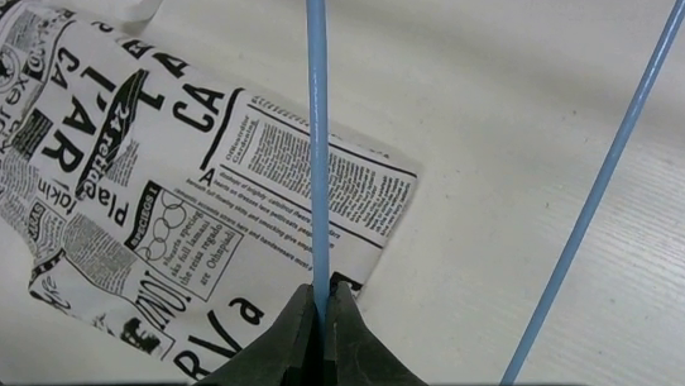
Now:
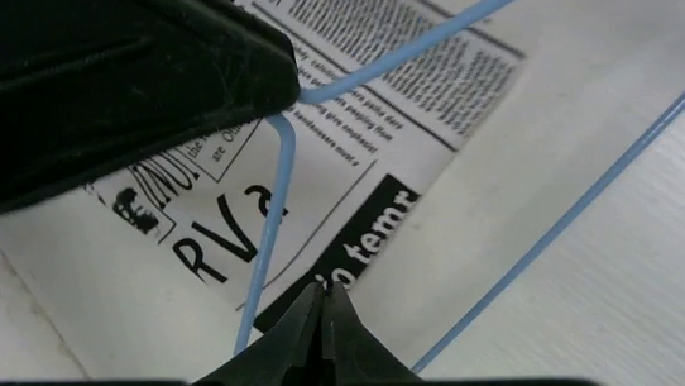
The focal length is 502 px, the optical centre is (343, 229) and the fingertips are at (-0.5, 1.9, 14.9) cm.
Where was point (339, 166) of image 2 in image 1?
[298, 272]
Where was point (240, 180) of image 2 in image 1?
[224, 296]
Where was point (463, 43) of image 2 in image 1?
[372, 172]
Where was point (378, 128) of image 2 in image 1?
[323, 240]
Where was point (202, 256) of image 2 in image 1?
[199, 363]
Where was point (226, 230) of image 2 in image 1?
[217, 338]
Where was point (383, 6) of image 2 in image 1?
[314, 155]
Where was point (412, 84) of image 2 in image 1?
[343, 205]
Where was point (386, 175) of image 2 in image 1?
[334, 273]
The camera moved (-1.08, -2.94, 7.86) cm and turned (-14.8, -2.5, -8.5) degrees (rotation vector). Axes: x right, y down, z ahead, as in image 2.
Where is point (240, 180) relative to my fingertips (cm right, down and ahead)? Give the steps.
Match in image 1: (224, 296)
Lens distortion: small
Corrected for the turn = (224, 296) rotated by (14.8, 2.5, 8.5) degrees = (248, 149)
Parallax in y = 149 - 180 = -31 px
Pixels from centre = 149 - 229 = -80 px
Depth = (focal length * move down - pixels from centre * move ahead) / parallax = (502 * (-2.94) - (-80) * 7.86) / (-31) = (-1475.88 - (-628.8)) / (-31) = -847.08 / (-31) = 27.3 cm
Right of the camera = (x - centre x) * depth / focal length = (240 - 343) * 27.3 / 502 = -5.6 cm
Down from the camera = (y - centre y) * depth / focal length = (180 - 229) * 27.3 / 502 = -2.7 cm
Offset = (right, down, depth) - fingertips = (-5.6, -2.7, 27.3) - (-0.5, 1.9, 14.9) = (-5.1, -4.6, 12.4) cm
Between the fingers? no
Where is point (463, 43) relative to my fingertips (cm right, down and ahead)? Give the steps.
Match in image 1: (372, 172)
Lens distortion: small
Corrected for the turn = (372, 172) rotated by (14.8, 2.5, 8.5) degrees = (415, 41)
Parallax in x = 415 - 463 = -48 px
Pixels from centre = 415 - 343 = 72 px
Depth = (focal length * move right - pixels from centre * move ahead) / parallax = (502 * (-1.08) - 72 * 7.86) / (-48) = (-542.16 - 565.92) / (-48) = -1108.08 / (-48) = 23.1 cm
Right of the camera = (x - centre x) * depth / focal length = (463 - 343) * 23.1 / 502 = 5.5 cm
Down from the camera = (y - centre y) * depth / focal length = (43 - 229) * 23.1 / 502 = -8.6 cm
Offset = (right, down, depth) - fingertips = (5.5, -8.6, 23.1) - (-0.5, 1.9, 14.9) = (6.0, -10.5, 8.2) cm
Between the fingers? no
